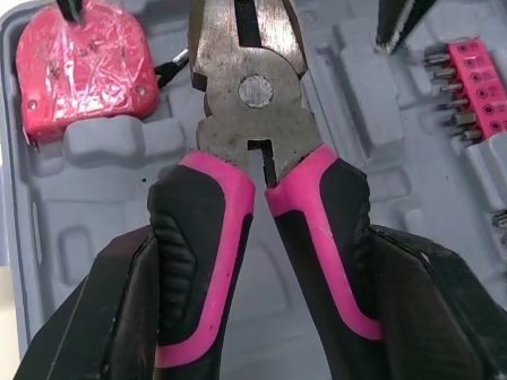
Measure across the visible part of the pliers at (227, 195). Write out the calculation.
Physical size: about 4.3 cm
Edge pixels: (148, 197), (368, 192)
Size in the image = sqrt((368 - 148)^2 + (197 - 192)^2) = 220 px
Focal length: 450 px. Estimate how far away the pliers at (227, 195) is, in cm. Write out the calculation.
Distance = focal length * physical size / size in the image = 450 * 4.3 / 220 = 8.8 cm
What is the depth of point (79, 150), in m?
0.18
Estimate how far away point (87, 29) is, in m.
0.19
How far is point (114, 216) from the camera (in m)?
0.18
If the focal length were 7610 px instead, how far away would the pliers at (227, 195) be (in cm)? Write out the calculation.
Distance = focal length * physical size / size in the image = 7610 * 4.3 / 220 = 148.7 cm
